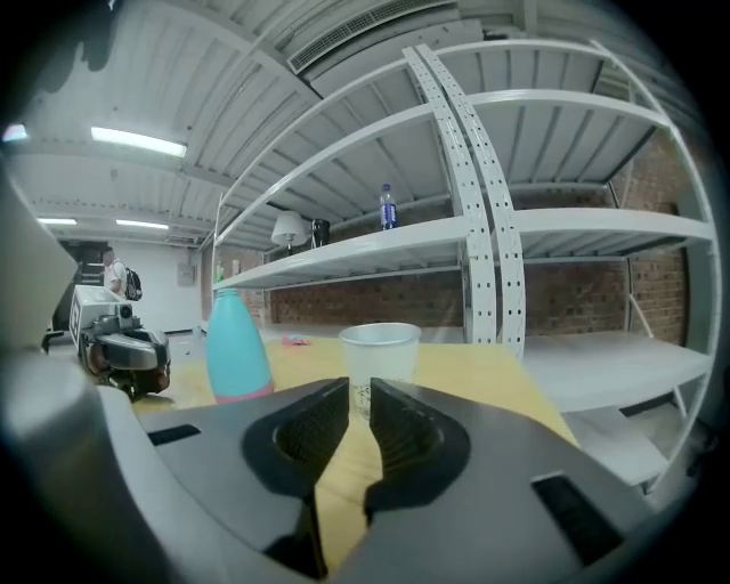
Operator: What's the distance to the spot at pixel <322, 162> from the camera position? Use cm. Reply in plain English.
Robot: The depth is 58.1 centimeters.
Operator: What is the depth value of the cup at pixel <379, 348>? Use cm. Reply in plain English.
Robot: Maybe 12.7 centimeters.
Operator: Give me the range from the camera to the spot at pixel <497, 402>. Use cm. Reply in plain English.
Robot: It's roughly 14.2 centimeters from the lens.
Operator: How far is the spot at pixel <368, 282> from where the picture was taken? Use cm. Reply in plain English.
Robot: 119.9 centimeters from the camera.
